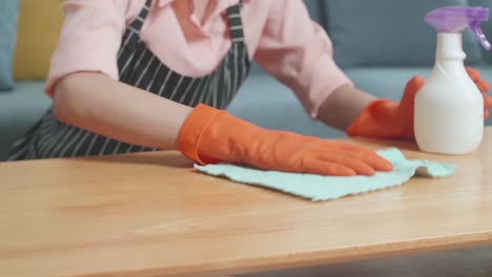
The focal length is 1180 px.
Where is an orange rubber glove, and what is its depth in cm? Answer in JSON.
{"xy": [270, 148], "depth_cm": 151.8}
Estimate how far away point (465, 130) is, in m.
1.63
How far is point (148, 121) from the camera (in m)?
1.60
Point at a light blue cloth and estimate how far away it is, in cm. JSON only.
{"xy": [333, 184], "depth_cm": 142.2}
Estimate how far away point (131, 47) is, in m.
1.84
